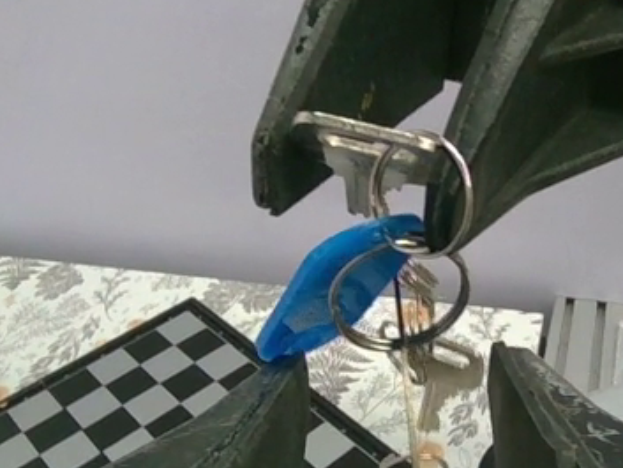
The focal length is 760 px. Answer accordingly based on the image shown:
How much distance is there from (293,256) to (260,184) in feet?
2.272

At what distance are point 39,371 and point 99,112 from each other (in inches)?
10.28

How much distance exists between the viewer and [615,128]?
0.149m

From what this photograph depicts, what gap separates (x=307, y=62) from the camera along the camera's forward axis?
0.397 ft

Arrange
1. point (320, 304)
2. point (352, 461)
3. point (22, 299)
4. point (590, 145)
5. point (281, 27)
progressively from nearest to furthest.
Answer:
point (320, 304), point (590, 145), point (352, 461), point (281, 27), point (22, 299)

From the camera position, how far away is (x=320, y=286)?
0.382ft

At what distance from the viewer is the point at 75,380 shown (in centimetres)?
69.7

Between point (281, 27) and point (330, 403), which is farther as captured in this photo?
point (281, 27)

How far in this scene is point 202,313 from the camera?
29.56 inches

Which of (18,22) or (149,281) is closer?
(18,22)

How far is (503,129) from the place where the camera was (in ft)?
0.377

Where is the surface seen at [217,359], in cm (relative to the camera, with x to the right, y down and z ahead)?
(-8.2, 11.3, 69.1)

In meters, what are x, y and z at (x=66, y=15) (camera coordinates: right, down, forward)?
(-0.226, -0.204, 0.749)

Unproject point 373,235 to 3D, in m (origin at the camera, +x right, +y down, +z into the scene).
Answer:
(0.010, 0.000, 0.115)

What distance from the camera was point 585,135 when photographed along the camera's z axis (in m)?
0.145

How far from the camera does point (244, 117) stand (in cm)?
74.0

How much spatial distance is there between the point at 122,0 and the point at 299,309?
2.163 feet

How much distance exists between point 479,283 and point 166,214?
1.122ft

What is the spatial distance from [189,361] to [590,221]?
383 millimetres

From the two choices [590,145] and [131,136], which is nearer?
[590,145]

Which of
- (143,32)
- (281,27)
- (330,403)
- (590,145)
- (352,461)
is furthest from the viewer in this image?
(143,32)

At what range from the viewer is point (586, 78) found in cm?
14.9

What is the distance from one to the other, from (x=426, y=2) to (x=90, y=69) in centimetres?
67.2
